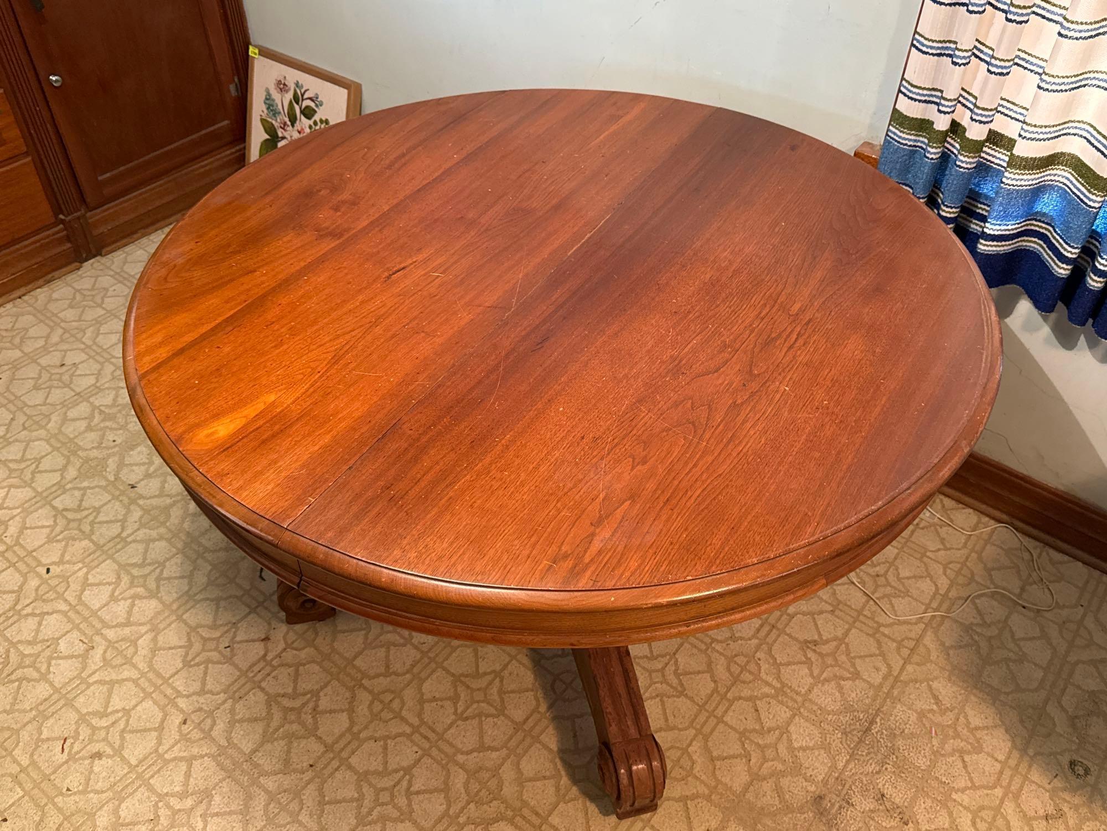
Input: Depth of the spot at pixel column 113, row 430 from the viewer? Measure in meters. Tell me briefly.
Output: I'd say 2.69 m.
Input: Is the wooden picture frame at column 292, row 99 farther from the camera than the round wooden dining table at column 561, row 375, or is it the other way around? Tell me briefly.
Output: I think the wooden picture frame.
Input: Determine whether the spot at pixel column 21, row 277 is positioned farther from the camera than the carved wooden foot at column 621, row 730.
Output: yes
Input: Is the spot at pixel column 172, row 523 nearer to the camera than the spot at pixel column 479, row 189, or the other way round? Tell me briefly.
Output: The spot at pixel column 479, row 189, it seems.
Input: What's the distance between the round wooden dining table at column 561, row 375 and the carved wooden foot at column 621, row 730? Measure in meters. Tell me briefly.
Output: Straight line: 0.61 m.
